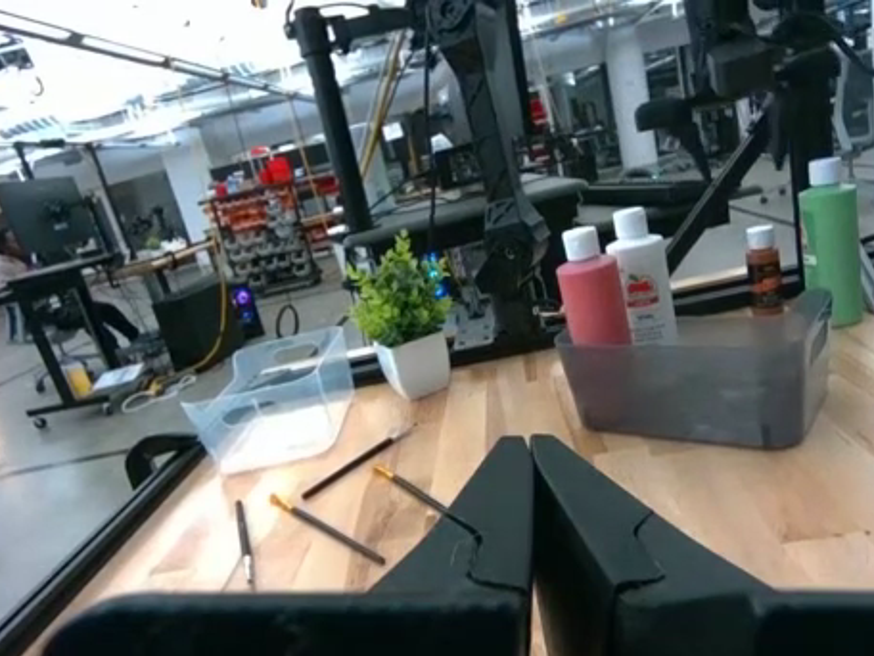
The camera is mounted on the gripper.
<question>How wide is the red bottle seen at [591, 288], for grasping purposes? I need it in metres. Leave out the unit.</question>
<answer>0.05</answer>
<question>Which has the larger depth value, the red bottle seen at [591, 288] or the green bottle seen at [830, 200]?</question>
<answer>green bottle</answer>
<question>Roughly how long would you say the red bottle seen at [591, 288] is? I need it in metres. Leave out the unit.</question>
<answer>0.10</answer>
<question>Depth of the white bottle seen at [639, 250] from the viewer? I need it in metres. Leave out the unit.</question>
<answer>0.53</answer>
